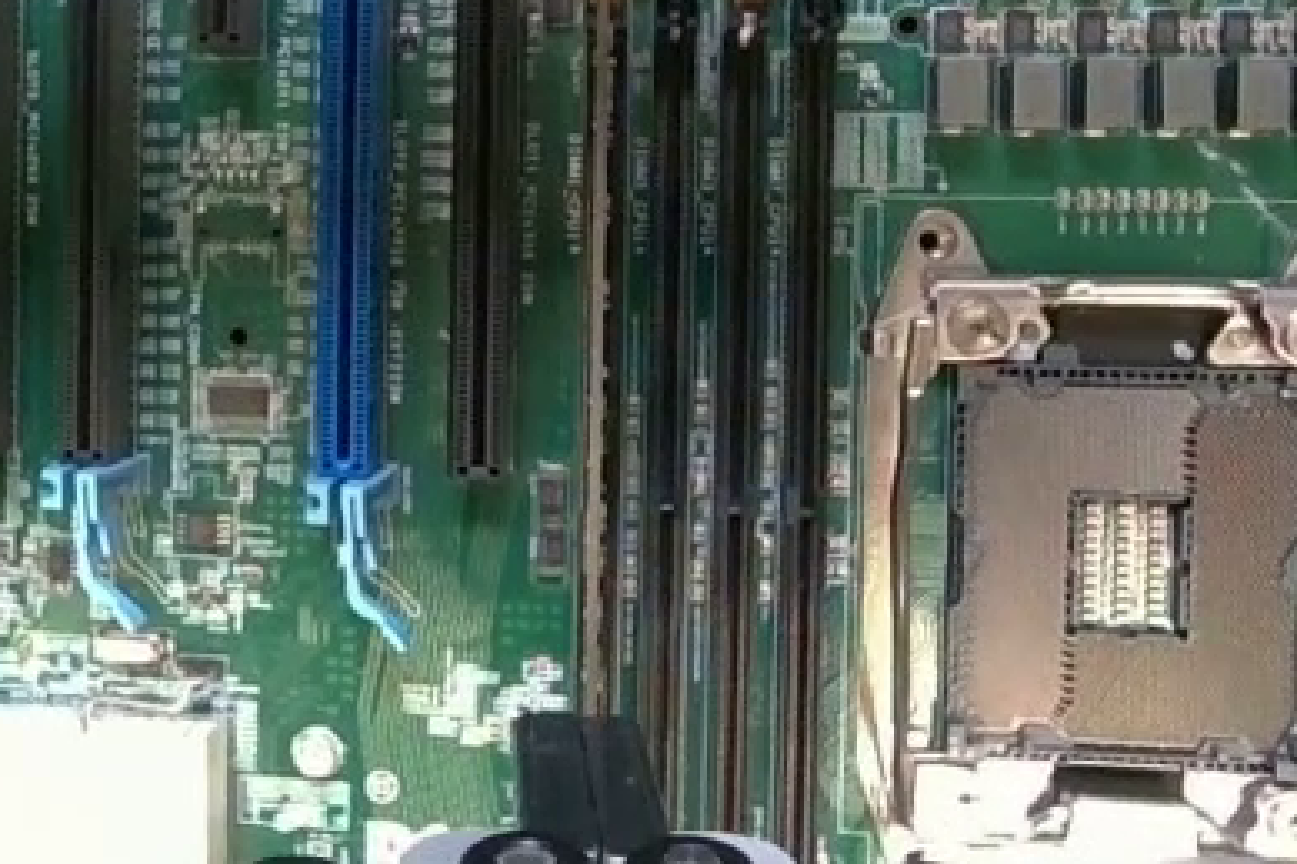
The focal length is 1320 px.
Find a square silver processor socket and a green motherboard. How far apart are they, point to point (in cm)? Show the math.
Square silver processor socket: pixel (1141, 548), depth ~ 19.3 cm
Green motherboard: pixel (248, 281), depth ~ 21.0 cm
Difference across the image ~ 14.1 cm
Depth difference = 21.0 - 19.3 = 1.7 cm
Straight-line distance = sqrt(difference across the image**2 + depth difference**2) = sqrt(14.1**2 + 1.7**2) = 14.2 cm
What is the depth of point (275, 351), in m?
0.210
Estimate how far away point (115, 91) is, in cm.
20.7
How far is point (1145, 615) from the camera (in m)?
0.193
